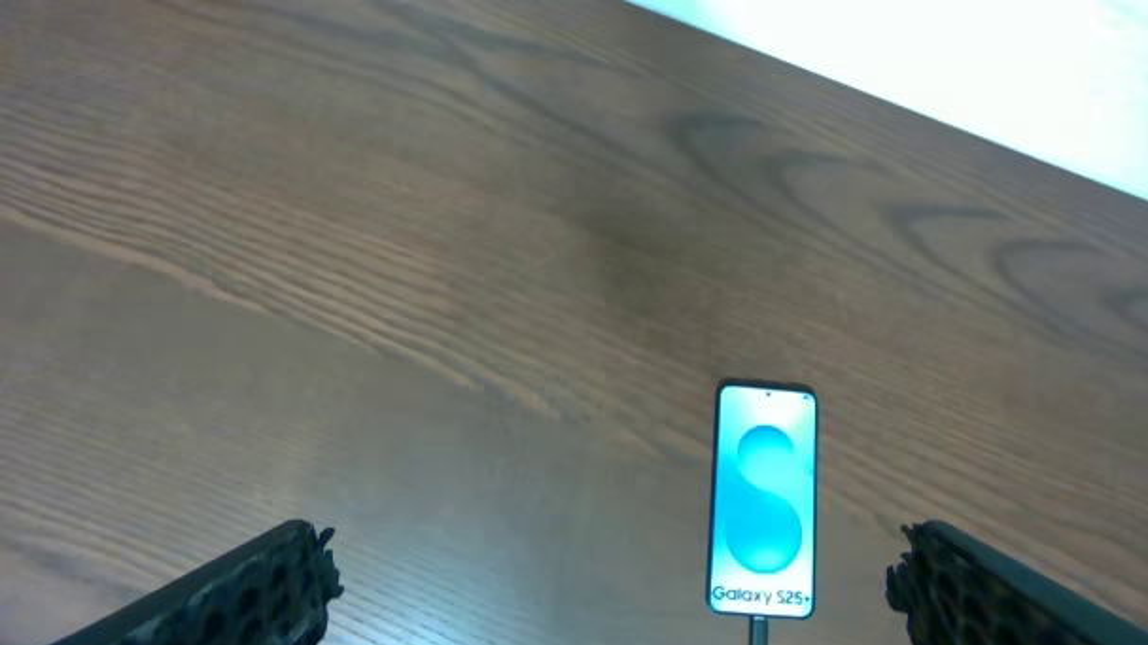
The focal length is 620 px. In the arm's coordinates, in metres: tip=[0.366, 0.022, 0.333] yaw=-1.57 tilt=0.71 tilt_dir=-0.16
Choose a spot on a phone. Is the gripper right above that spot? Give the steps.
Phone: at (766, 413)
Going straight down, the gripper lands at: (541, 510)
Offset right in the picture: about 0.160 m
Offset up in the picture: about 0.069 m
Picture right, in the arm's axes = (cos(yaw), sin(yaw)) = (cos(-1.57), sin(-1.57)) = (0.001, -1.000)
Picture up, in the arm's axes = (-sin(yaw), cos(yaw)) = (1.000, 0.001)
Move = offset right * picture right + offset up * picture up = 0.160 * (0.001, -1.000) + 0.069 * (1.000, 0.001) = (0.069, -0.160) m
Target = tip + move = (0.366, 0.022) + (0.069, -0.160) = (0.435, -0.138) m
Length of the move = sqrt(0.069^2 + (-0.160)^2) = 0.174 m
Lined up (within 0.02 m)? 0.174 >= 0.02, so no
